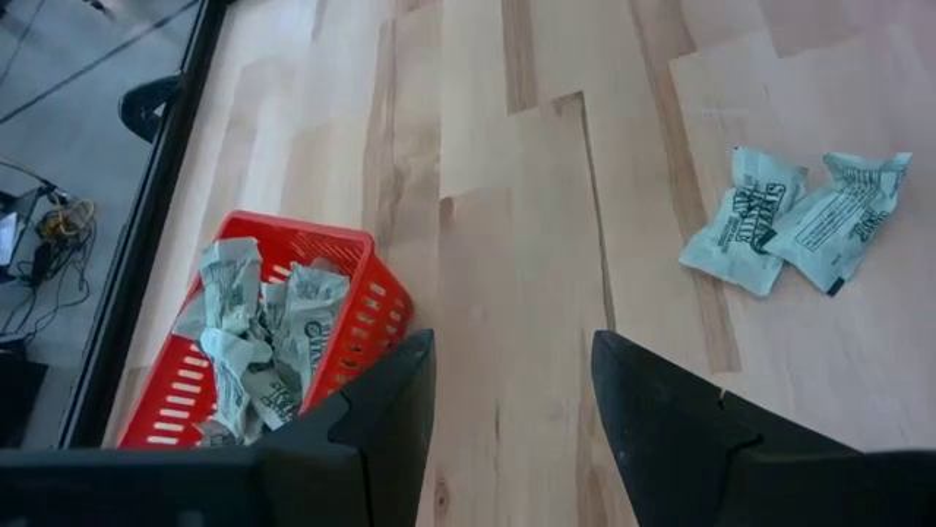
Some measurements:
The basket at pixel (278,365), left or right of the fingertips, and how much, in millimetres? Left: 110 mm
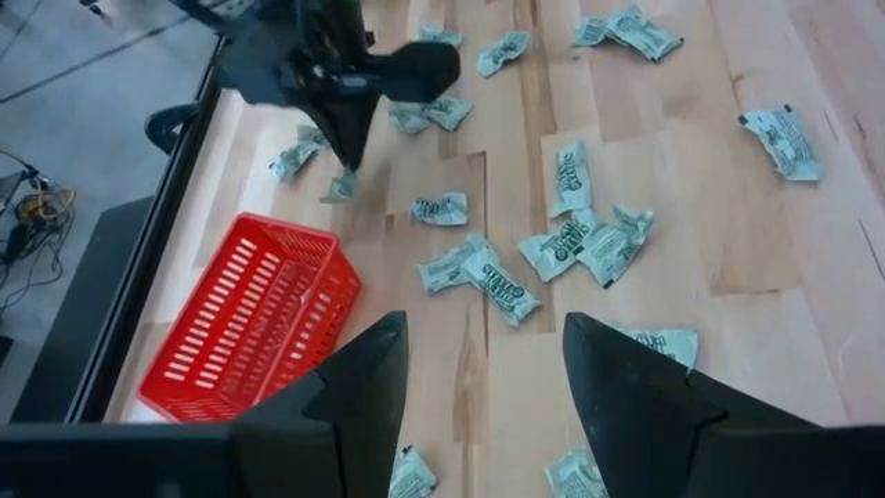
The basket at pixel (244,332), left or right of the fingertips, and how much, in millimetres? Left: 177 mm
